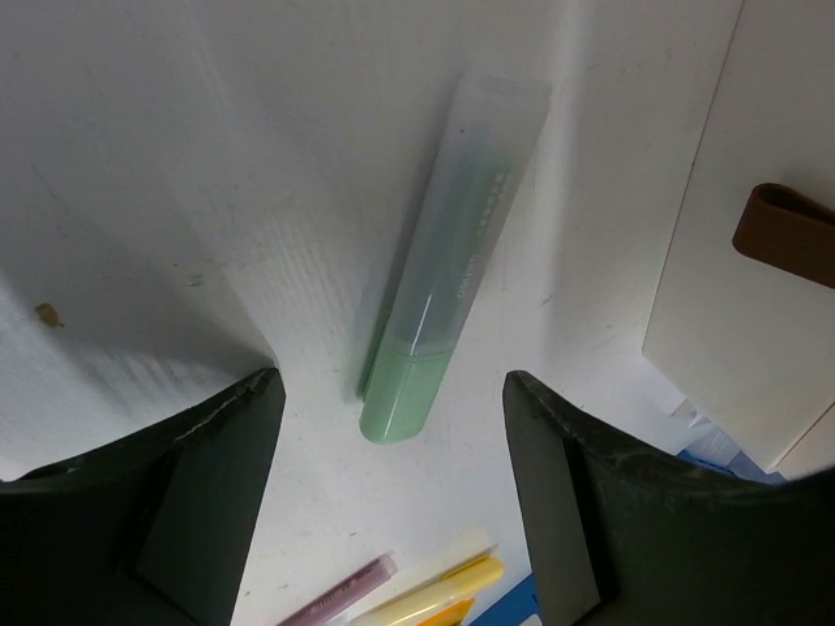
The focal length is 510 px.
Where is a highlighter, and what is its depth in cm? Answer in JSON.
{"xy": [497, 114], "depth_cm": 12.3}
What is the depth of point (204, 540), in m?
0.094
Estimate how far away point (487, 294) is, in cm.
17.0
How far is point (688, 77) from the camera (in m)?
0.147
